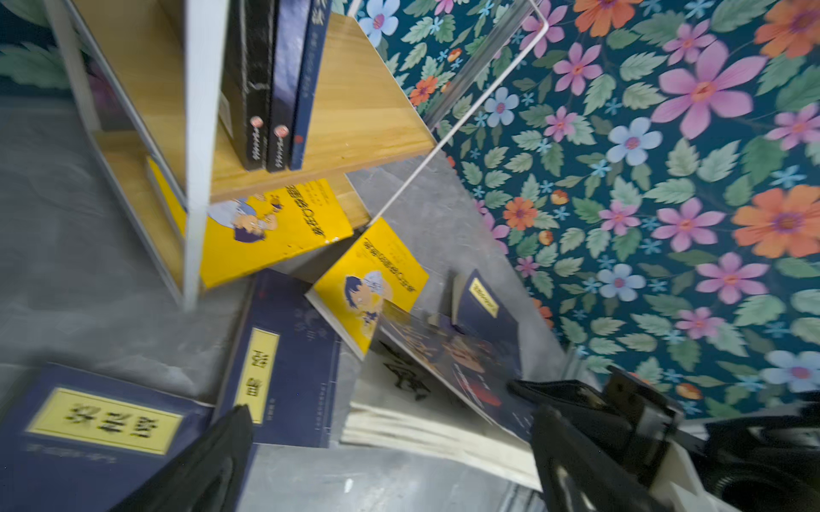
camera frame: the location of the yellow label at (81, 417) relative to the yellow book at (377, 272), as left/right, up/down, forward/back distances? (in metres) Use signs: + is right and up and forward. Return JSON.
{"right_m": -0.227, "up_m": -0.100, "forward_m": -0.236}
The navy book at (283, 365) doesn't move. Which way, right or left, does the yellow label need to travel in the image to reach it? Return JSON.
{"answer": "right"}
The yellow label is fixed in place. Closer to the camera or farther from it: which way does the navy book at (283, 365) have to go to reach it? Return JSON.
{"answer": "closer"}
